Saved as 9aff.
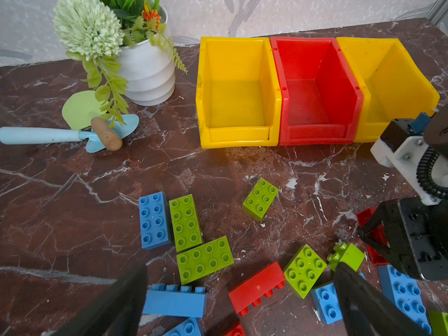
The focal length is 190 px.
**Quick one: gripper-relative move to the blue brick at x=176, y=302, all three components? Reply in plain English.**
Go 0.065 m left, 0.120 m down and 0.057 m forward.

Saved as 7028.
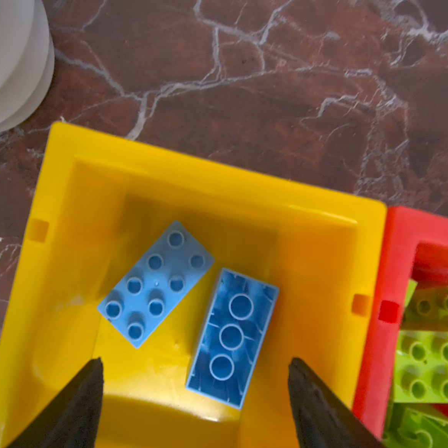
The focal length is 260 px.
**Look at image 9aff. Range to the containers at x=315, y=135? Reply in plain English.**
Looks like 0.295 m.

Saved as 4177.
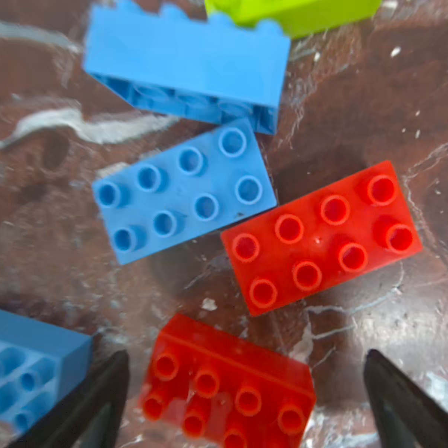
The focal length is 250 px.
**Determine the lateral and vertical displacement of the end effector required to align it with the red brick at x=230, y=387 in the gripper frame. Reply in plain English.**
Jog 0.005 m left and 0.008 m down.

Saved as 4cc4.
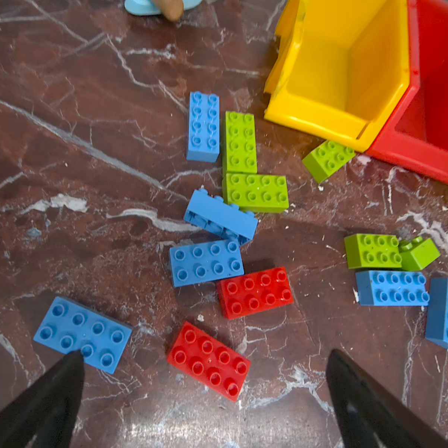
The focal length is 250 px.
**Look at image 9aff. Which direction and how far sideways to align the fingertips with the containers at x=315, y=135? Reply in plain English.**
0.122 m right, roughly.

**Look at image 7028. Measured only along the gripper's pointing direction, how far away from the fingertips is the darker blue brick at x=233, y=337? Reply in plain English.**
Approx. 0.038 m.

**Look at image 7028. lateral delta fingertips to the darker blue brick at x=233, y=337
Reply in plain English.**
Estimate: 0.022 m right.

